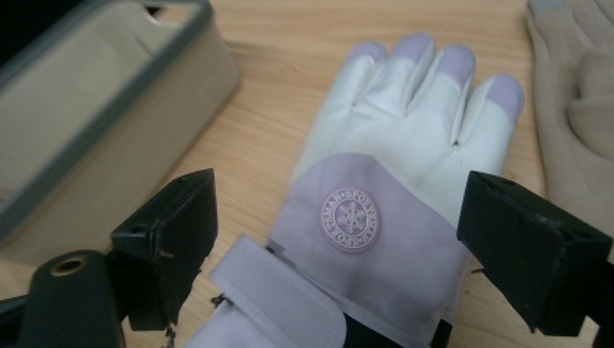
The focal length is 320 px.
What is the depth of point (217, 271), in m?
0.147
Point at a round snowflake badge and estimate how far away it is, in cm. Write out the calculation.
Location: (351, 226)
Opposite edges: (349, 189), (349, 251)
Span in pixels = 251 − 189 = 62 px
Real span ≈ 2.9 cm
Depth = focal length × real span / span in pixels = 320 × 2.9 / 62 = 15.0 cm
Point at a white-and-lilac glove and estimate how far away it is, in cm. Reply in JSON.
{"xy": [364, 241], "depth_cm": 14.1}
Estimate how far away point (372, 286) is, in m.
0.135
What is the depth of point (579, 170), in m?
0.183
